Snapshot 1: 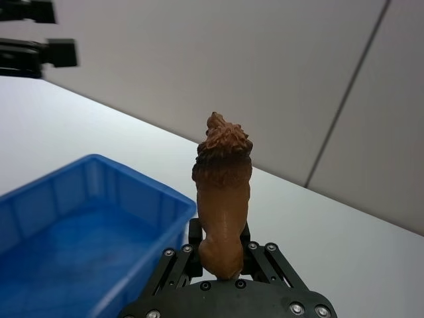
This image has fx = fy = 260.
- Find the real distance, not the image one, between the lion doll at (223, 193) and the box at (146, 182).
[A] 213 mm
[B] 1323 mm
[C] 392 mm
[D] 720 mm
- A
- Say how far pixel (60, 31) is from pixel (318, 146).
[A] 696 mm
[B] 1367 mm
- A
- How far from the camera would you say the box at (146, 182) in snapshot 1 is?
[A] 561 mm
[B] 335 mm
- B
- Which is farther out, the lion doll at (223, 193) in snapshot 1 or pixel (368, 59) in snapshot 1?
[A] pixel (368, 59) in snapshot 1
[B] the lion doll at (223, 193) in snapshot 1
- A
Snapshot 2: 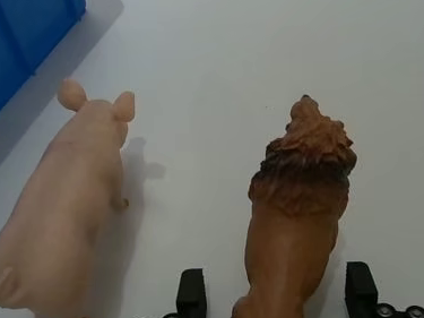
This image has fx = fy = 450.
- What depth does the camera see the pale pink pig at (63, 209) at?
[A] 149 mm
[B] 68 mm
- A
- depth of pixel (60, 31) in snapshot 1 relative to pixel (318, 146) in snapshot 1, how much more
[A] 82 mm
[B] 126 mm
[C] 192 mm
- C
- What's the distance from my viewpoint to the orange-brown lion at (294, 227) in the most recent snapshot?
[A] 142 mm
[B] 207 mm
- A
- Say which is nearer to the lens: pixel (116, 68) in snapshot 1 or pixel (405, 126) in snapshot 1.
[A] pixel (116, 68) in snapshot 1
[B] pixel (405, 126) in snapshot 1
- B
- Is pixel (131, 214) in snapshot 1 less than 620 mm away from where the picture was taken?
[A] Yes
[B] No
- A
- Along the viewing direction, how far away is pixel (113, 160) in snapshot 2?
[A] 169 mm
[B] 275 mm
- A
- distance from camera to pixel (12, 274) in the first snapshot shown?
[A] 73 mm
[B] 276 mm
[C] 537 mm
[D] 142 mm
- B
